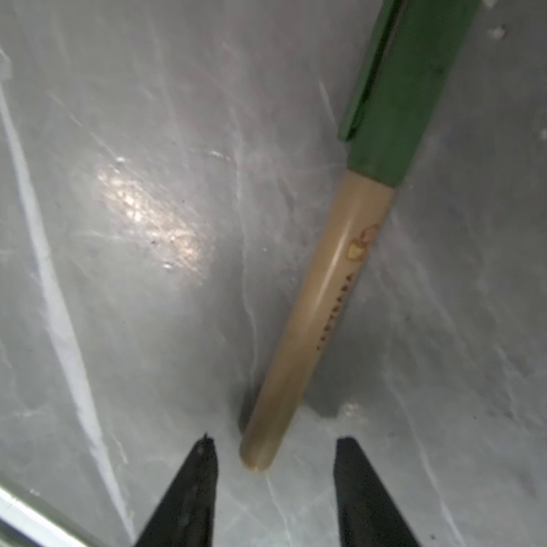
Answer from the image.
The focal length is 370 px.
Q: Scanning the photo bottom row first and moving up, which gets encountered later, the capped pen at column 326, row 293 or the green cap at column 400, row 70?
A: the green cap
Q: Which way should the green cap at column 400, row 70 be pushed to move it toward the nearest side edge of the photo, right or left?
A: right
